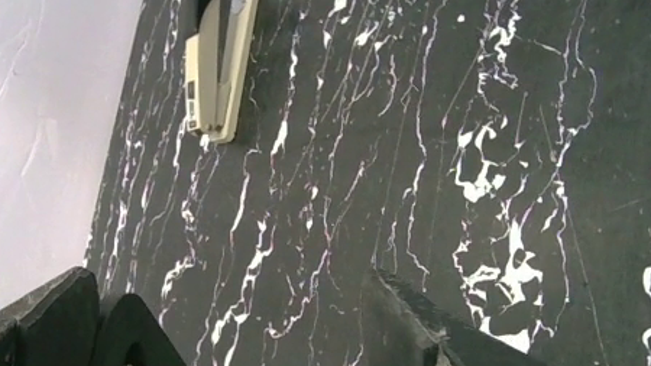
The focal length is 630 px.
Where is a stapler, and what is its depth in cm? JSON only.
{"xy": [223, 0], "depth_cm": 54.4}
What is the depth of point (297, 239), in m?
0.44
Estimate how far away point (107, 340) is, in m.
0.16
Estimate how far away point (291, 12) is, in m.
0.51
